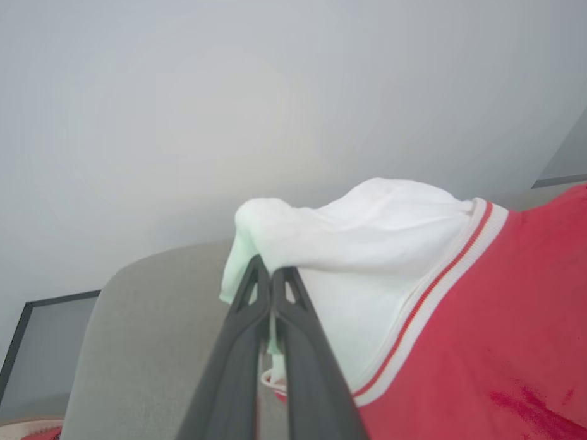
the camera and point (136, 117) less than 20 cm apart?
=> No.
the camera and point (368, 160) less than 100 cm apart?
=> Yes.
the camera and point (277, 39) less than 70 cm apart?
=> Yes.
